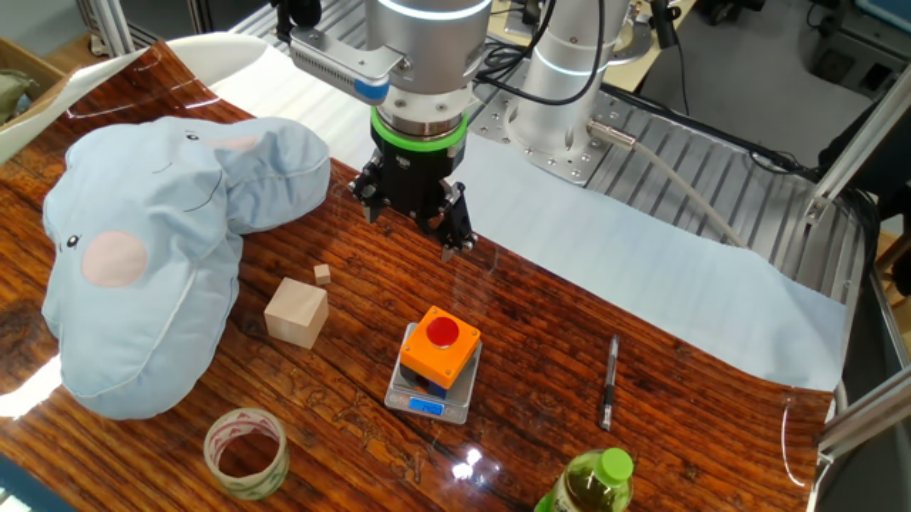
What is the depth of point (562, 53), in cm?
99.7
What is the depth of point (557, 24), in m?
0.974
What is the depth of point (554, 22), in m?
0.976
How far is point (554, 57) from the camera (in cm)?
101.1
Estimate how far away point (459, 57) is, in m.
0.500
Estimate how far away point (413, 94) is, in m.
0.521
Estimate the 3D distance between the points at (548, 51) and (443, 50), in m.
0.572
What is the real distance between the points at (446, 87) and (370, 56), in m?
0.067
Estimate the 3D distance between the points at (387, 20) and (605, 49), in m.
0.603
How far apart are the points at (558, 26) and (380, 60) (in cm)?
54.4
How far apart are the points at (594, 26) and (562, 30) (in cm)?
4.7
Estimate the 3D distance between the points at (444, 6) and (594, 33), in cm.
56.9
